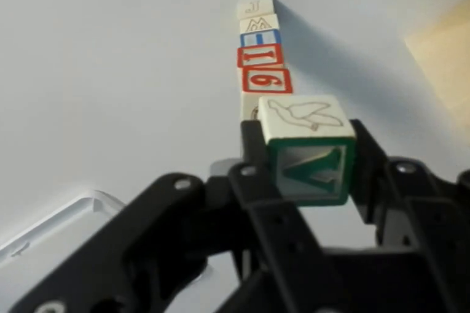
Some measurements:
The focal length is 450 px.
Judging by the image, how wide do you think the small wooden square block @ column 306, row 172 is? 2.8cm
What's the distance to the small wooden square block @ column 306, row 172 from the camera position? 15.0cm
